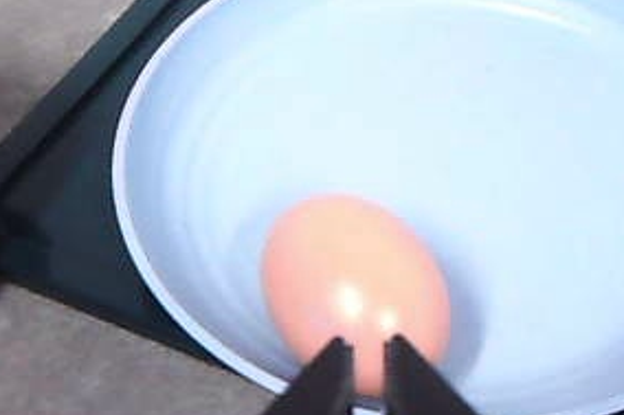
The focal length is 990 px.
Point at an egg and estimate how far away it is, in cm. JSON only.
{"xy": [348, 271], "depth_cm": 24.1}
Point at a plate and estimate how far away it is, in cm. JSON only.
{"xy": [587, 146], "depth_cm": 31.5}
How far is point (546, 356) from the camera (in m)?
0.264
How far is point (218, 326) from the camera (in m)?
0.256
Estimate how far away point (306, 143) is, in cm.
32.1
